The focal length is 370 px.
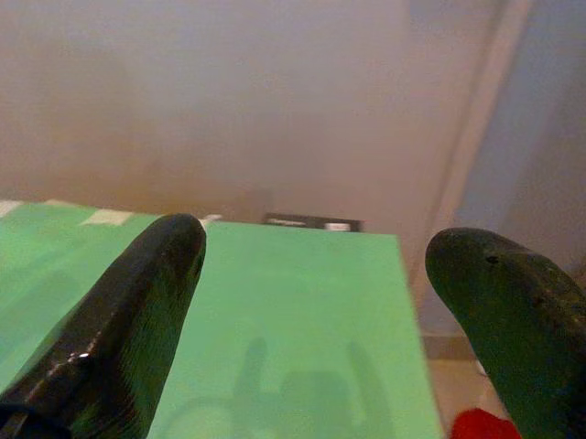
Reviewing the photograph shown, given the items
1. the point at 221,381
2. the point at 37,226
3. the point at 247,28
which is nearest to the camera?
the point at 221,381

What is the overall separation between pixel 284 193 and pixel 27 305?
0.408 metres

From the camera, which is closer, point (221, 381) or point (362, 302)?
point (221, 381)

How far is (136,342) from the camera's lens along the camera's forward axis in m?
0.063

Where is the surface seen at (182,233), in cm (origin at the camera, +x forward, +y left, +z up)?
(8.7, 2.6, -0.4)

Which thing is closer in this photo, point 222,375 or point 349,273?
point 222,375

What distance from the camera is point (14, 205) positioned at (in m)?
0.463

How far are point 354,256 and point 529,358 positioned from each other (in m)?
0.321

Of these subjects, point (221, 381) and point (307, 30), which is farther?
point (307, 30)

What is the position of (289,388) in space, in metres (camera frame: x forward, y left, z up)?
(0.262, 0.002, -0.123)

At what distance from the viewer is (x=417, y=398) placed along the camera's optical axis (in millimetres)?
260

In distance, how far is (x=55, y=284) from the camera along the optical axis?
34.2cm

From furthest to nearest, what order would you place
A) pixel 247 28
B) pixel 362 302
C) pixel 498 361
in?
pixel 247 28 → pixel 362 302 → pixel 498 361

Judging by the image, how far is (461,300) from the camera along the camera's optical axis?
89mm

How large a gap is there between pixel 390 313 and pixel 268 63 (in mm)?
391

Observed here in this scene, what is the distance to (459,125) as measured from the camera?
0.579m

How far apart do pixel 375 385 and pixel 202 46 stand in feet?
1.580

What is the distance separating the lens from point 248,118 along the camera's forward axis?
0.578 meters

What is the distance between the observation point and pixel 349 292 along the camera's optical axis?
0.343 m

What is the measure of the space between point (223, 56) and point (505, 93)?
42.2cm

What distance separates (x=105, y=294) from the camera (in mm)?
63

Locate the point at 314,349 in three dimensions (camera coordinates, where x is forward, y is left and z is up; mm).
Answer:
(290, -18, -105)

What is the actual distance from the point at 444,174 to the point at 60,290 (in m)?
0.568
